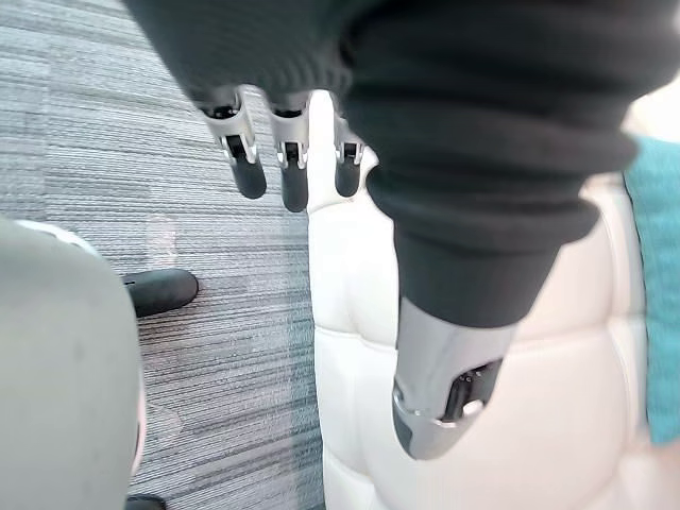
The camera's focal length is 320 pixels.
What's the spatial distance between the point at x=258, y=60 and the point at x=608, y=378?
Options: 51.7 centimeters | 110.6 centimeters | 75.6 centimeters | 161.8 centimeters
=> 51.7 centimeters
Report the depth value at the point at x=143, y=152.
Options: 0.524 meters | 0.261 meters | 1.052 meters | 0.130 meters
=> 0.524 meters
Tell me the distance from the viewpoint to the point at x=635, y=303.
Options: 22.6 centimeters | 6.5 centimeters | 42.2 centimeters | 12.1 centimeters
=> 42.2 centimeters
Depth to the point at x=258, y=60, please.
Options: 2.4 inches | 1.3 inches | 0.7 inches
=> 2.4 inches
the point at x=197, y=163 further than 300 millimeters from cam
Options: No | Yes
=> Yes
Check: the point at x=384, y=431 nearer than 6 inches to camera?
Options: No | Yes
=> No
